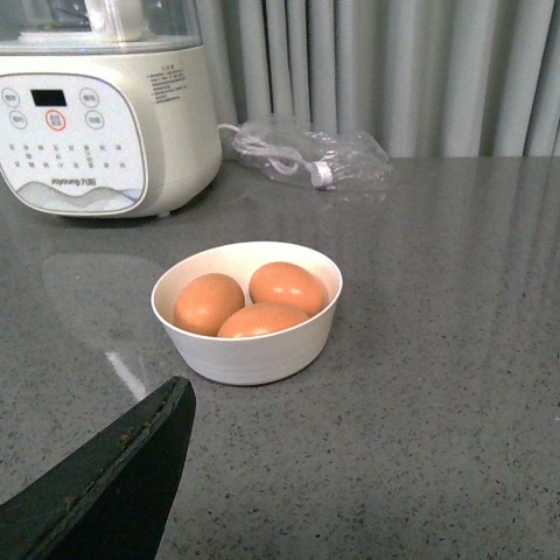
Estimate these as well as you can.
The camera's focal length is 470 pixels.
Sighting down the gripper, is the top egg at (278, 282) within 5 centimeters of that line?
no

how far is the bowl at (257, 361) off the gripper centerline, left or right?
About 0.052 meters to the left.

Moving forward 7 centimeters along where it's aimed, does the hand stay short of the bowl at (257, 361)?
yes

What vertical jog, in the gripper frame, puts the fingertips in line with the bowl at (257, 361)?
For the arm to point straight at the bowl at (257, 361), its up/down shift in the gripper frame is 0.093 meters down.

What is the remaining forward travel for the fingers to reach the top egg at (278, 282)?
Something like 0.186 meters.

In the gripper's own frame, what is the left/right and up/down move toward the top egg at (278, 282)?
Shift 0.047 meters to the left and 0.080 meters down.

